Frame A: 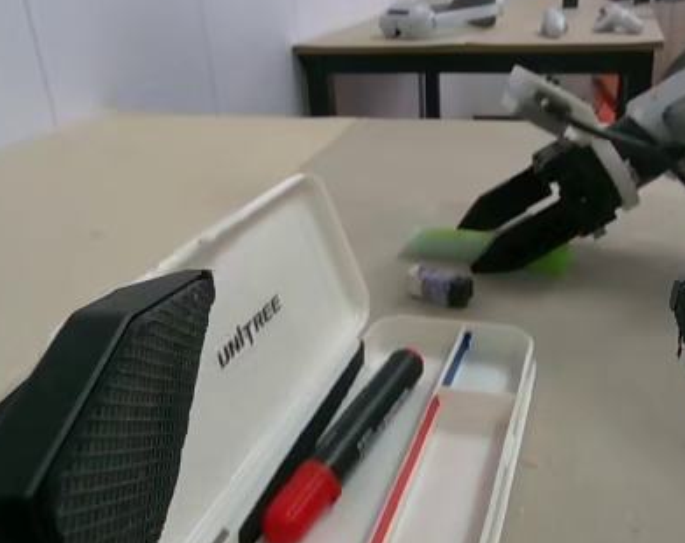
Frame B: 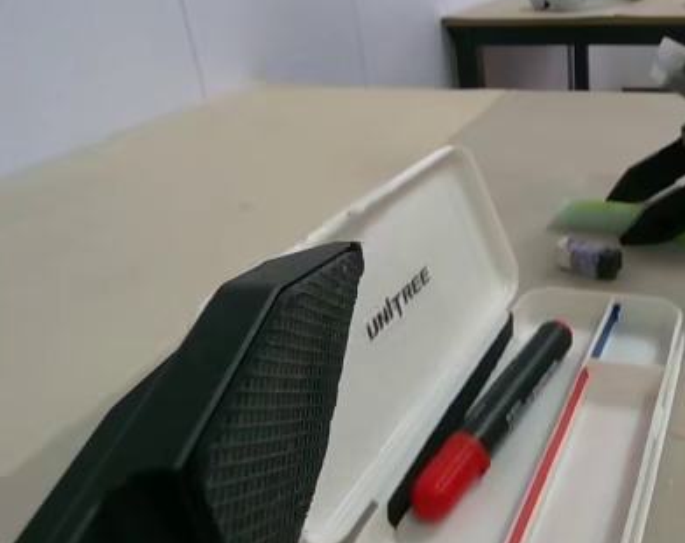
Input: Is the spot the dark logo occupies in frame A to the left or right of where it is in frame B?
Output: Left.
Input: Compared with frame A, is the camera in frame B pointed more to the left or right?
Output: Left.
